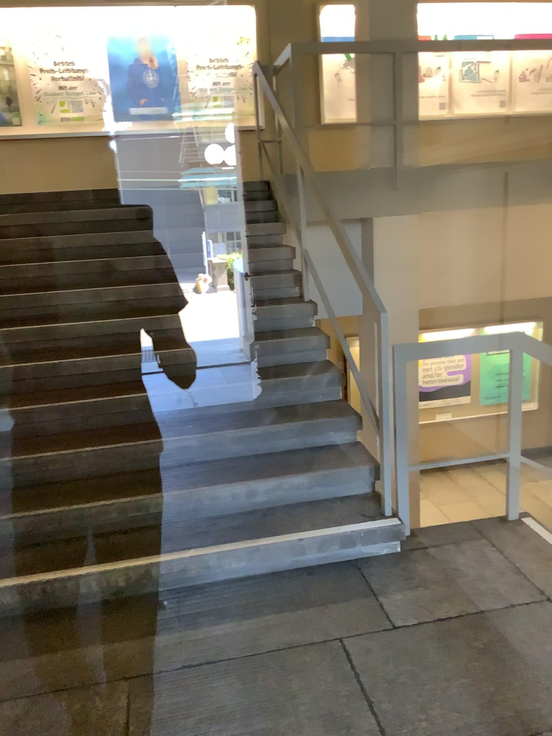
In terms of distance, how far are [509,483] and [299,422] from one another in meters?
1.09

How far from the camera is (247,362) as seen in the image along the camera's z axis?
11.9 feet

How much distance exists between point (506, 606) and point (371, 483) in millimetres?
860

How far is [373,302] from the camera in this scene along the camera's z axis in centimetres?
270

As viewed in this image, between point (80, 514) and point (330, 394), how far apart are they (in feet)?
4.86

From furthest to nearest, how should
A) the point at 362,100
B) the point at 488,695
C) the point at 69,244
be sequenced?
the point at 362,100, the point at 488,695, the point at 69,244

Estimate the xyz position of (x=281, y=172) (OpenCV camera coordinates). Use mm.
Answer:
(51, -1377, 4477)

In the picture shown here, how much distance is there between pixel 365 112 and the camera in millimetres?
4684

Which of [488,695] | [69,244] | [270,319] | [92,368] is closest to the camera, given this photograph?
[69,244]

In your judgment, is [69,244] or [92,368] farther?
[92,368]

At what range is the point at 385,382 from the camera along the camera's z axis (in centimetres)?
285

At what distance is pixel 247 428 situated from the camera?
3225mm

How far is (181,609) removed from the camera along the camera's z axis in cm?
248

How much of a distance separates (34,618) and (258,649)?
0.95 m

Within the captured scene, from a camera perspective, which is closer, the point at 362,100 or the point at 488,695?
the point at 488,695

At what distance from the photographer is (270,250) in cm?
440

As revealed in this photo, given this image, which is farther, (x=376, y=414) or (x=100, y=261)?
(x=376, y=414)

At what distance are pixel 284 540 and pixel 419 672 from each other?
811 mm

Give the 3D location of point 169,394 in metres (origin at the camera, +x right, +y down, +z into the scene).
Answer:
(-0.58, 0.19, 3.36)

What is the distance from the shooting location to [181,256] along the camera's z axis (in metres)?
4.44

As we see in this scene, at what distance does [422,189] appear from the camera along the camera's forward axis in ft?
16.1

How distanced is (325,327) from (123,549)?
5.53 feet

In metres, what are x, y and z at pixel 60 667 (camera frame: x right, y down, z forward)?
(-0.77, 1.11, 2.20)
